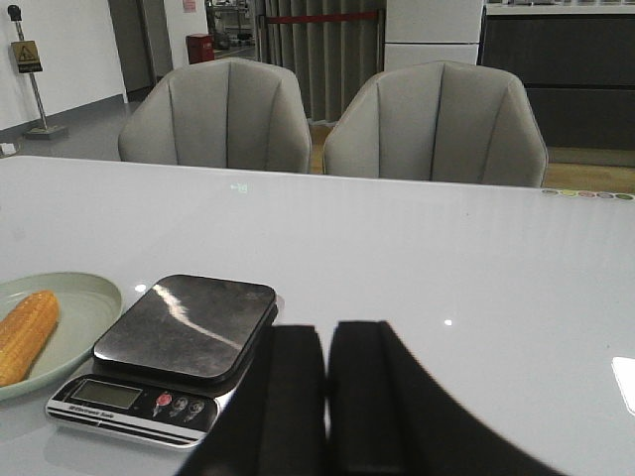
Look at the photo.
**Question:** From this vantage point, how far off is the spot at pixel [610, 419]? Give it in m.
**Answer:** 0.411 m

**Question:** From this vantage point, how far off is the spot at pixel [391, 425]? Give it in m.
**Answer:** 0.077 m

**Question:** From this vantage point, how far off is the spot at pixel [408, 84]? Give it in m.
**Answer:** 1.156 m

**Question:** From this vantage point, how far off is the spot at pixel [471, 383]? Give it in m.
**Answer:** 0.451 m

**Question:** From this vantage point, how far off is the spot at pixel [163, 180]? Give it in m.
**Answer:** 0.941 m

**Question:** From this vantage point, how far off is the spot at pixel [205, 404]? Give it in m.
**Answer:** 0.400 m

